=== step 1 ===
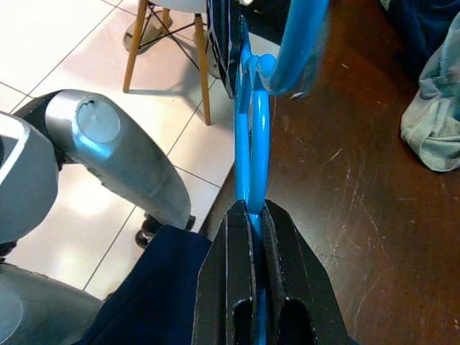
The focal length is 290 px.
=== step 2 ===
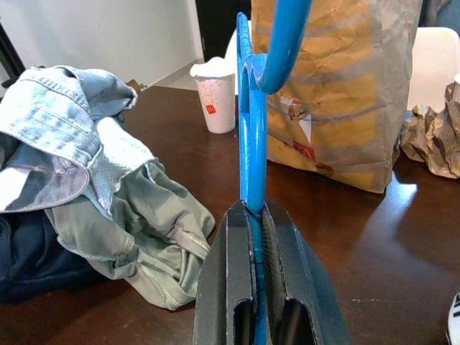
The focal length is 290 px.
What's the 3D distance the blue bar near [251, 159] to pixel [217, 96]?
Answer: The distance separating the blue bar near [251, 159] and pixel [217, 96] is roughly 17 in.
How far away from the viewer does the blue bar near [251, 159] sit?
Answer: In this image, the depth of the blue bar near [251, 159] is roughly 4 in.
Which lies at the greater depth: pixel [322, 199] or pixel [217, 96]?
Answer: Of pixel [322, 199] and pixel [217, 96], the one farther from the camera is pixel [217, 96].
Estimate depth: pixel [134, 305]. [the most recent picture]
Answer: Seen from the camera, pixel [134, 305] lies at a depth of 11 in.
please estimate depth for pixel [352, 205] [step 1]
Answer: The camera depth at pixel [352, 205] is 10 in.
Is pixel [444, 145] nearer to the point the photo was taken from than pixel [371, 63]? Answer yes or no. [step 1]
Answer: Yes.
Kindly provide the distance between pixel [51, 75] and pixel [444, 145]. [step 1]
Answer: The real-world distance between pixel [51, 75] and pixel [444, 145] is approximately 56 in.
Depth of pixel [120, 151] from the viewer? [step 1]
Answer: The camera depth at pixel [120, 151] is 14 in.
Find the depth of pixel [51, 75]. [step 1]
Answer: In camera coordinates, pixel [51, 75] has a depth of 49 in.
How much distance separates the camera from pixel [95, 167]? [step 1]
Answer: As far as I can tell, pixel [95, 167] is 14 in from the camera.
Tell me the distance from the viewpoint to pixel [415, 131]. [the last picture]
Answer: Pixel [415, 131] sits 16 in from the camera.
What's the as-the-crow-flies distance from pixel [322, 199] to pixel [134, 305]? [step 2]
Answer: The vector from pixel [322, 199] to pixel [134, 305] has a length of 10 in.
